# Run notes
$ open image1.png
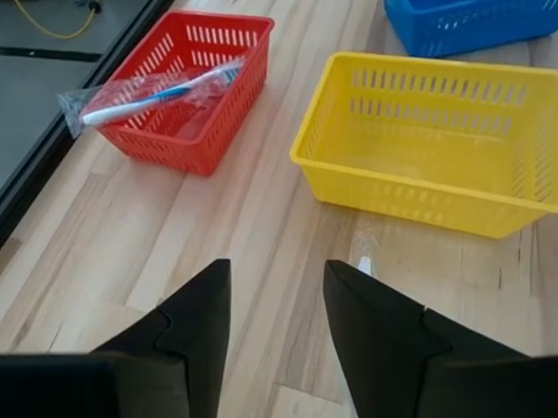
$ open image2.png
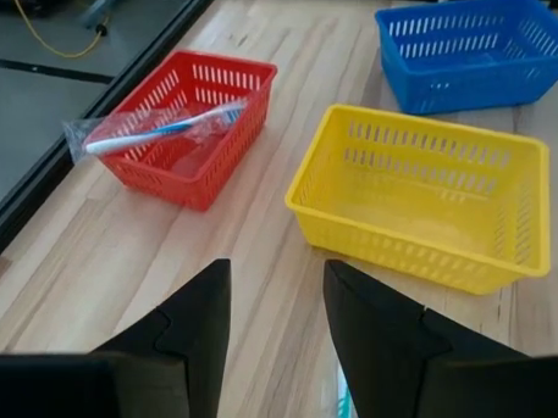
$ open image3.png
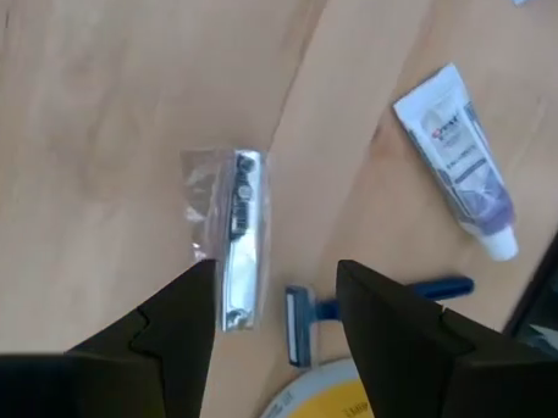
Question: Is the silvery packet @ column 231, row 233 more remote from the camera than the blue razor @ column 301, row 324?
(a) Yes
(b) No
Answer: (b) No

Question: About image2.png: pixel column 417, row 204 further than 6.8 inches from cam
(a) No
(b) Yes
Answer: (b) Yes

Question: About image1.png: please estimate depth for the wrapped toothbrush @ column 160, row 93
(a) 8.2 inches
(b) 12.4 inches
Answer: (b) 12.4 inches

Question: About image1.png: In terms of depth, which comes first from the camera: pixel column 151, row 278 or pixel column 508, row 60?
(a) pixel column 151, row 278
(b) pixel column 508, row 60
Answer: (a) pixel column 151, row 278

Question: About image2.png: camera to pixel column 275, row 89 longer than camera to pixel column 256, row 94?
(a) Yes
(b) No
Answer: (a) Yes

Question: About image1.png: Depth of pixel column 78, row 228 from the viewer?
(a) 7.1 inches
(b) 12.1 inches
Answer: (b) 12.1 inches

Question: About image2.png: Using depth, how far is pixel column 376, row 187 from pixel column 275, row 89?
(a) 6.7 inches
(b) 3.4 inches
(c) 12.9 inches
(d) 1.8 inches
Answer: (a) 6.7 inches

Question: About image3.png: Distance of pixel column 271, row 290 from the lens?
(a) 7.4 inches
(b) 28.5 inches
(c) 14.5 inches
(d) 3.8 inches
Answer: (a) 7.4 inches

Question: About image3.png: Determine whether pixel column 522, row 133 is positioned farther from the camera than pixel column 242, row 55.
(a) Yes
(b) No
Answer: (a) Yes

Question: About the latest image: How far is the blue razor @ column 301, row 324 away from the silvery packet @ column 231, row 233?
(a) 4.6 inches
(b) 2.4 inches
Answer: (b) 2.4 inches

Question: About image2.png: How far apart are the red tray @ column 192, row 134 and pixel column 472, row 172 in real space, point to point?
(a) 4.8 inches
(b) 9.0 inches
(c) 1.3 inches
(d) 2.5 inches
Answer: (b) 9.0 inches

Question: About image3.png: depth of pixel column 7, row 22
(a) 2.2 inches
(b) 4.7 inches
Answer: (b) 4.7 inches

